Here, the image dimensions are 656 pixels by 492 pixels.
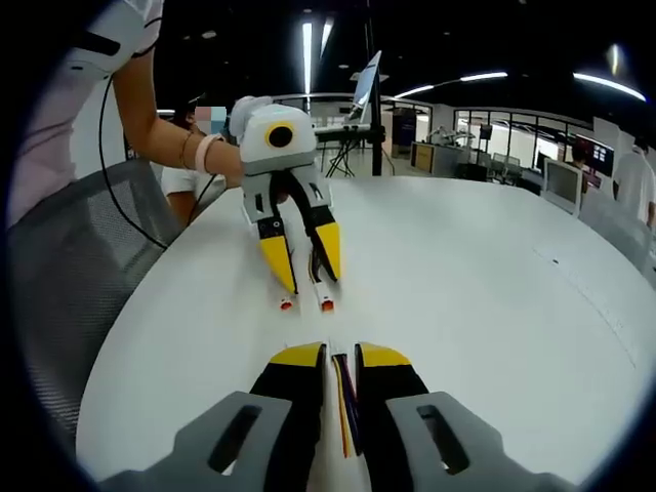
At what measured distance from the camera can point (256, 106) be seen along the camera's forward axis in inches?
7.17

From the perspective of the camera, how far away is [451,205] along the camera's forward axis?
40.8 cm

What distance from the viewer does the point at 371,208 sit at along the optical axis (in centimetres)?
38.4

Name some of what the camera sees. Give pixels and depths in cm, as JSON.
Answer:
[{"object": "worktop", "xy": [482, 297], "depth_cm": 17.4}]

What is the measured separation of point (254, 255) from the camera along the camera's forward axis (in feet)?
0.822

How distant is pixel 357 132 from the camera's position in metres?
0.535

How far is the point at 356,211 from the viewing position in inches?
14.56

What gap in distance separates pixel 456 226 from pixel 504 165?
5670mm

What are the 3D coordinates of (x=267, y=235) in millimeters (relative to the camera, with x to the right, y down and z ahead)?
(-58, -12, 177)

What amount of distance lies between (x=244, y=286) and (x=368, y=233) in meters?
0.177

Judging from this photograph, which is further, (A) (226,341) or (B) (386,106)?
(B) (386,106)

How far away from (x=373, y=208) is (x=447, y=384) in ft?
1.052

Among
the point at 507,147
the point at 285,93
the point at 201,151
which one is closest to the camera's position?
the point at 201,151

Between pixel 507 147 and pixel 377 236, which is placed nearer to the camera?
pixel 377 236

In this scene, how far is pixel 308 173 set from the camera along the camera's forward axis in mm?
217

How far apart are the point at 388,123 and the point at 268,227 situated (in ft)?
21.064

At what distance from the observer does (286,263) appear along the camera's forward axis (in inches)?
6.73

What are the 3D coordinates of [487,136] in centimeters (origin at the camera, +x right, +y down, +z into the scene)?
(334.7, -248.1, 340.8)
